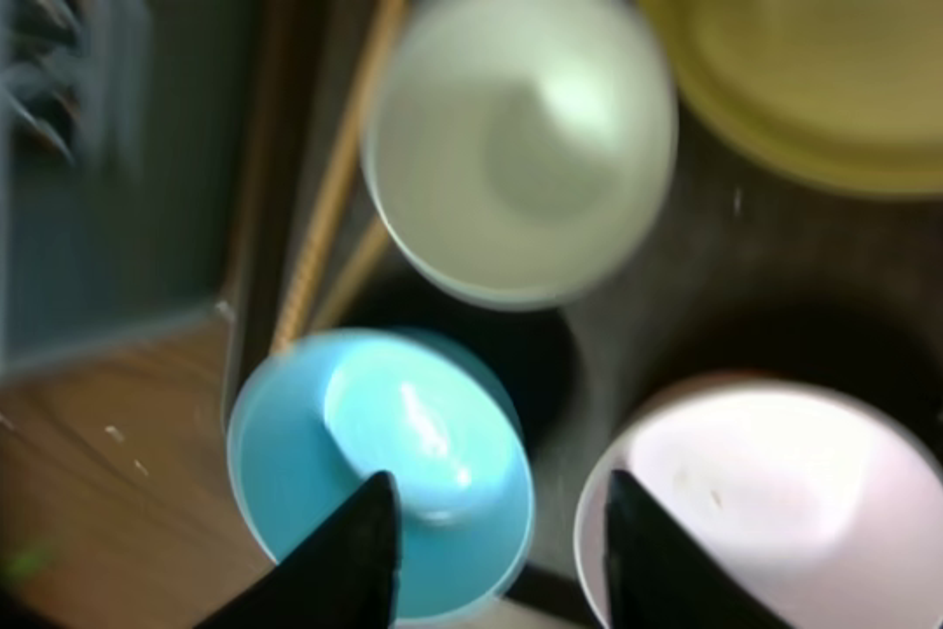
**Question:** in this photo, which way does the light blue bowl located at (295, 479) have to slide to end up at the white bowl located at (486, 182): right or left?
(1) right
(2) left
**Answer:** 1

**Question:** If the gripper wants to steer clear of the yellow plate located at (886, 96), which way should it move laterally?
(1) right
(2) left
**Answer:** 2

**Question:** Which is true of the light blue bowl located at (295, 479) compared with the white bowl located at (486, 182): it is farther from the camera, or it is closer to the camera?
(1) closer
(2) farther
**Answer:** 2

**Question:** Image-space vertical direction of the light blue bowl located at (295, 479) relative to the yellow plate located at (886, 96): up or down?
(1) down
(2) up
**Answer:** 1

**Question:** To reach the white bowl located at (486, 182), which vertical direction in the picture must the light blue bowl located at (295, 479) travel?
(1) down
(2) up
**Answer:** 2

